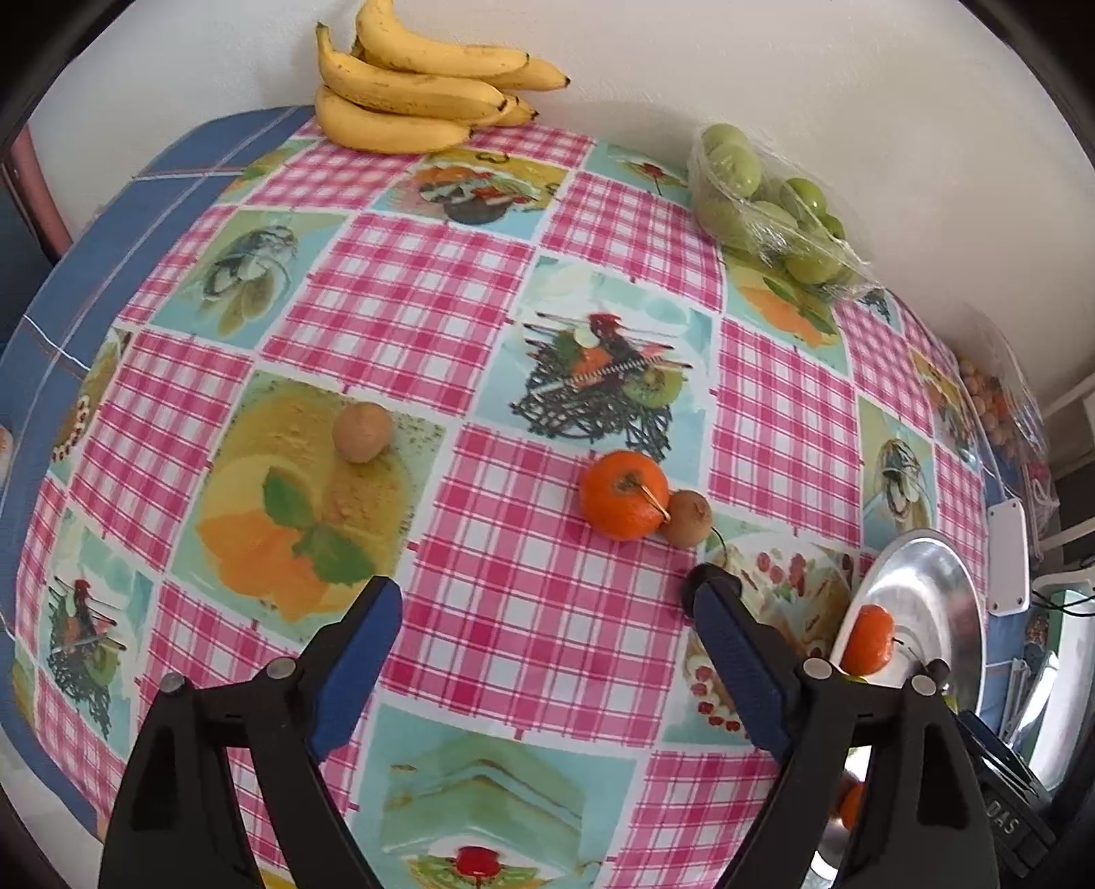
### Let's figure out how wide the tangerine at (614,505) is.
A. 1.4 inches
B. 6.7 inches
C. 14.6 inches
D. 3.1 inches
A

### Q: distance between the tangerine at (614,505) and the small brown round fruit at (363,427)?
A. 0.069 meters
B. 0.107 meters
B

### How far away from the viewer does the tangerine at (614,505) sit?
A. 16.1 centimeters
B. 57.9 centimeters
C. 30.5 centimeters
A

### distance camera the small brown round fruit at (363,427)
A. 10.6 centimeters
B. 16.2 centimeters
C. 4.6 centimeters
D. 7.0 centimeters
B

